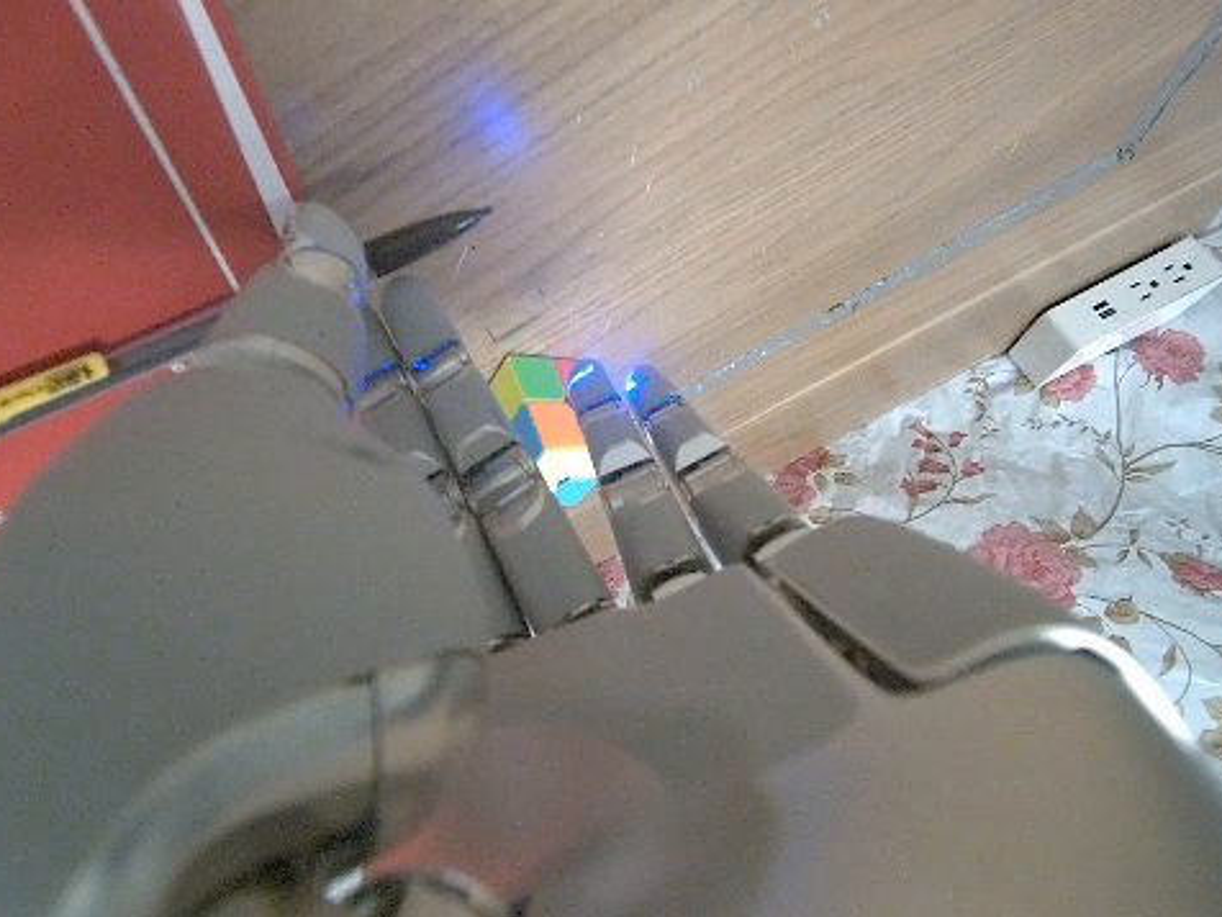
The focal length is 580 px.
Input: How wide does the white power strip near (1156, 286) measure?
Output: around 0.052m
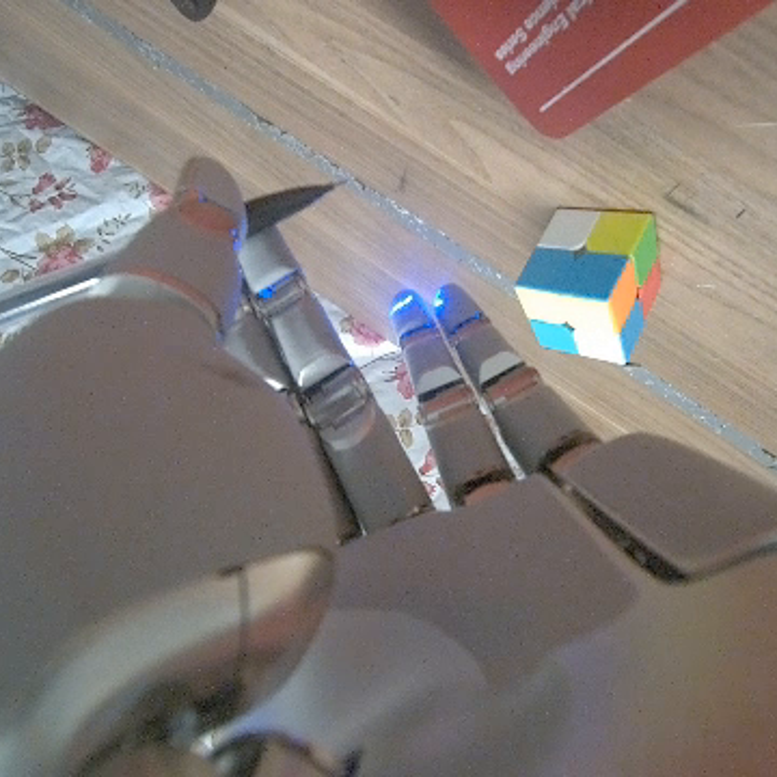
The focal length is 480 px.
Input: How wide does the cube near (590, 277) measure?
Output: around 0.065m
